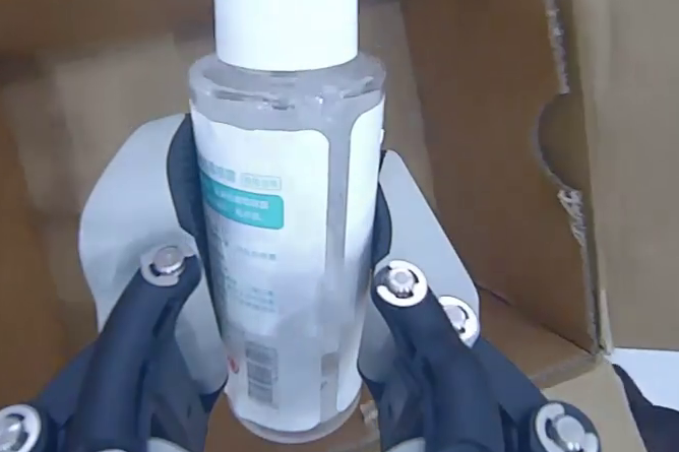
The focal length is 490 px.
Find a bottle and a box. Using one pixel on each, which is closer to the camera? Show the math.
Bottle: at (286, 106), depth ≈ 9.2 cm
Box: at (647, 114), depth ≈ 22.5 cm
Depths: 9.2 < 22.5
Answer: bottle
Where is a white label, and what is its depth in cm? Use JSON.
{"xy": [291, 315], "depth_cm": 11.2}
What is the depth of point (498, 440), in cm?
6.7
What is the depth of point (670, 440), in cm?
73.8
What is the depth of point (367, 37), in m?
0.362
